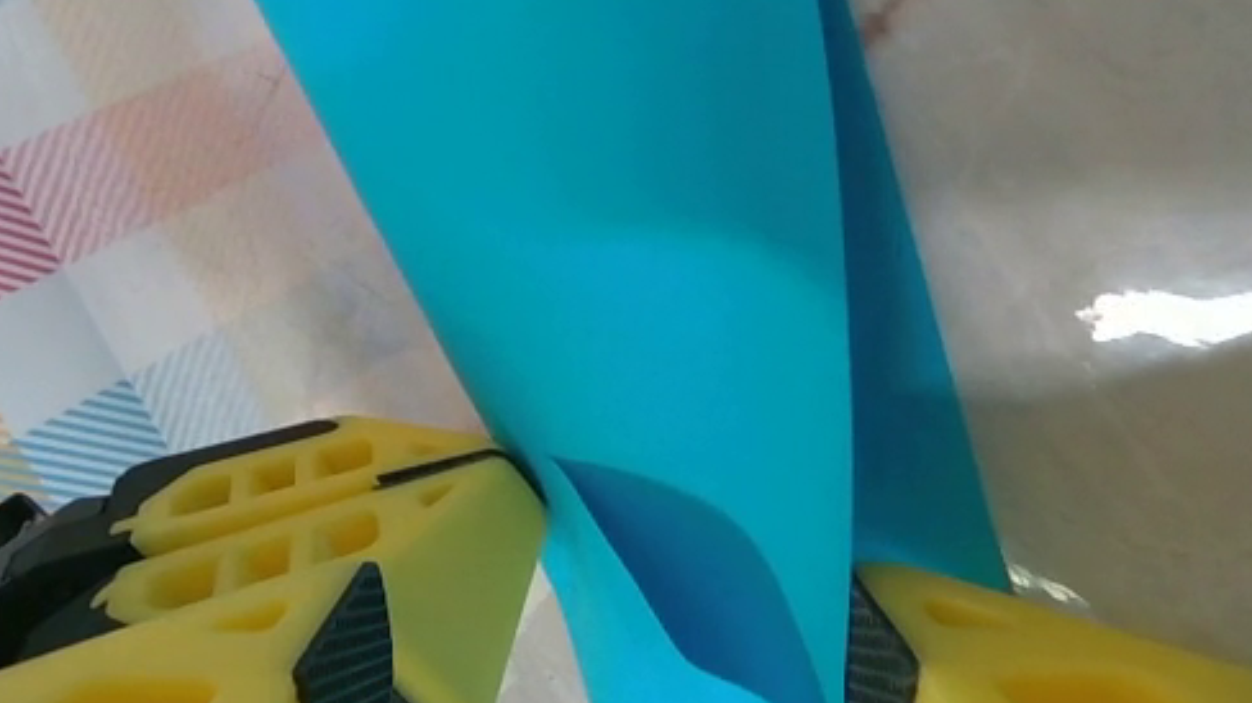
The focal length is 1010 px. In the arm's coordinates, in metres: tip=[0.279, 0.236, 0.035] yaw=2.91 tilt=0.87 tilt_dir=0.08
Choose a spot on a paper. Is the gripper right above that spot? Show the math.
Paper: at (573, 127)
Spot straight below the gripper: (776, 464)
Offset right in the image ≈ -0.030 m
Offset up in the image ≈ 0.028 m
Image right, in the arm's axes = (cos(yaw), sin(yaw)) = (cos(2.91), sin(2.91)) = (-0.973, 0.230)
Image up, in the arm's axes = (-sin(yaw), cos(yaw)) = (-0.230, -0.973)
Move = offset right × image right + offset up × image up = -0.030 × (-0.973, 0.230) + 0.028 × (-0.230, -0.973) = (0.023, -0.034) m
Target = tip + move = (0.279, 0.236) + (0.023, -0.034) = (0.302, 0.202) m
Length of the move = √(0.023² + (-0.034)²) = 0.041 m
Lined up (within 0.02 m)? 0.041 ≥ 0.02, so no
